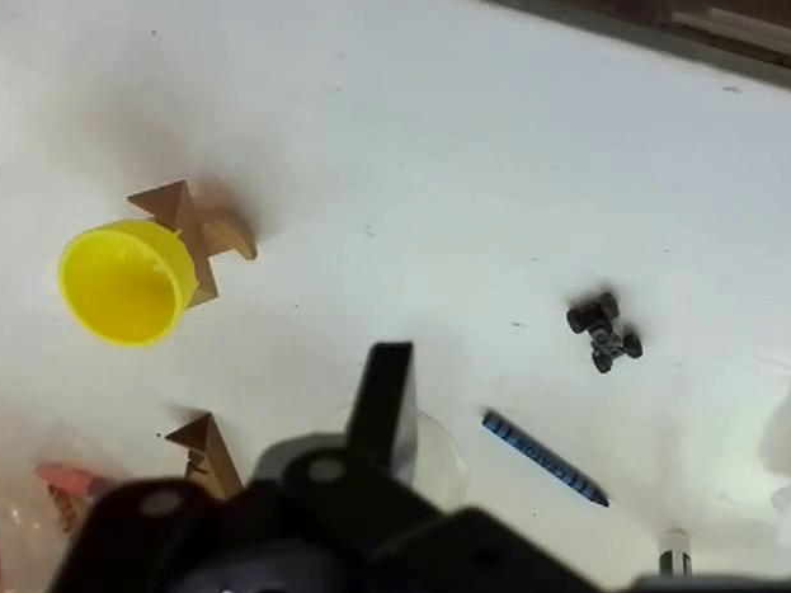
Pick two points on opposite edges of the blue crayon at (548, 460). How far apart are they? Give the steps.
Real size ≈ 8.6 cm
Edges: (484, 415), (609, 503)
Size in pixels = √((609 - 484)² + (503 - 415)²) = 153 px
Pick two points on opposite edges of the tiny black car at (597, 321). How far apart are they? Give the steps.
Real size ≈ 3.2 cm
Edges: (586, 302), (618, 356)
Size in pixels = √((618 - 586)² + (356 - 302)²) = 63 px
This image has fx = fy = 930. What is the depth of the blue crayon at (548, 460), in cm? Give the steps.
Distance = focal length · real size / size in pixels = 930 · 8.6 / 153 = 52.3 cm
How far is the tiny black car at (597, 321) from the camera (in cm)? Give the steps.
Distance = focal length · real size / size in pixels = 930 · 3.2 / 63 = 47.2 cm
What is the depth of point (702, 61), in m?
0.427
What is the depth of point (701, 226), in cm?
45.4
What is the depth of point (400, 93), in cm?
45.2
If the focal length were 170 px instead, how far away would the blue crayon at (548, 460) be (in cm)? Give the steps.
Distance = focal length · real size / size in pixels = 170 · 8.6 / 153 = 9.6 cm
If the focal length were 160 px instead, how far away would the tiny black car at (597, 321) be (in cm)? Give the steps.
Distance = focal length · real size / size in pixels = 160 · 3.2 / 63 = 8.1 cm
